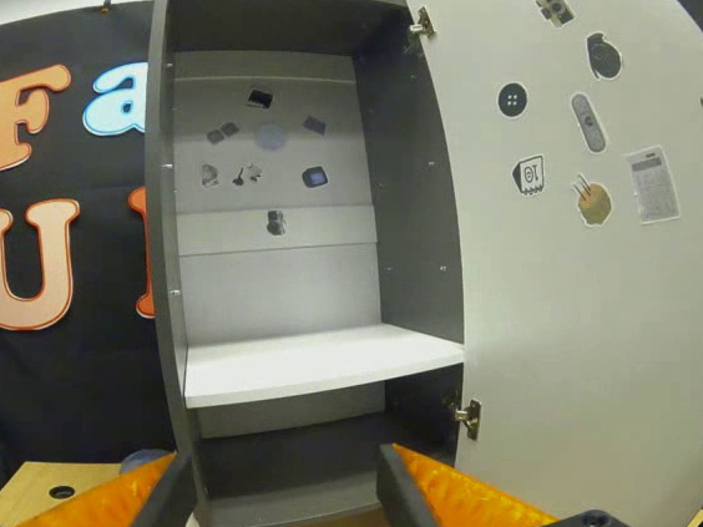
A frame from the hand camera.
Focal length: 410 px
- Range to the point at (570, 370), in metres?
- ~0.337 metres
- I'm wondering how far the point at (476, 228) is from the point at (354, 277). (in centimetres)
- ~32.2 centimetres
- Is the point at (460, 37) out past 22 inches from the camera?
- no
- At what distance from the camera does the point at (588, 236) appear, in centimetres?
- ~32.2 centimetres
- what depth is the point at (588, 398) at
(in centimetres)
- ~31.4 centimetres
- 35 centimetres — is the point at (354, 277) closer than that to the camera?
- no
